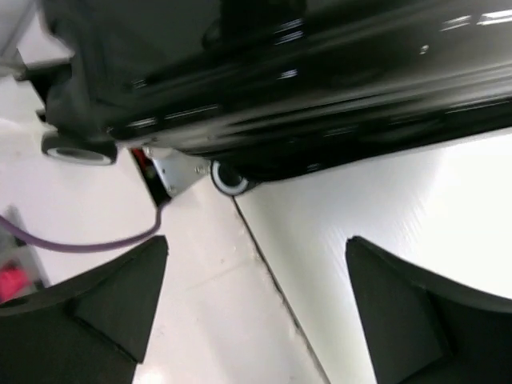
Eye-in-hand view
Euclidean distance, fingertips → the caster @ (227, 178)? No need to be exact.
217 mm
